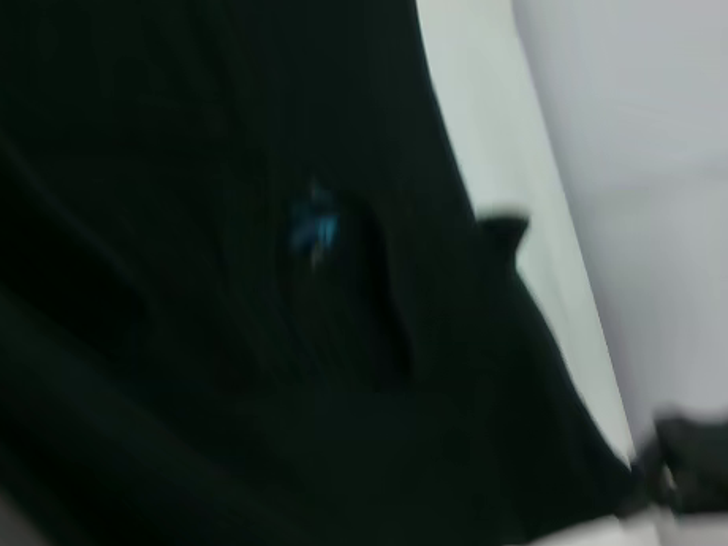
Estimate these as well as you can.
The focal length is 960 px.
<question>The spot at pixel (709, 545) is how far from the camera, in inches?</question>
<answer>Around 35.8 in.</answer>
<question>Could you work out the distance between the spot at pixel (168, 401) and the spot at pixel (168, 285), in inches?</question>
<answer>Roughly 1.5 in.</answer>
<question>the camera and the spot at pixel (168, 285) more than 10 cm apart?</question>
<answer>Yes.</answer>
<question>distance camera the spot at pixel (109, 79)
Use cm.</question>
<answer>Depth: 30.7 cm.</answer>
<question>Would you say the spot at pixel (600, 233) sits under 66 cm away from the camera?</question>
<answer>No.</answer>
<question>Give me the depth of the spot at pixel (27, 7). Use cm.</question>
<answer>That's 27.9 cm.</answer>
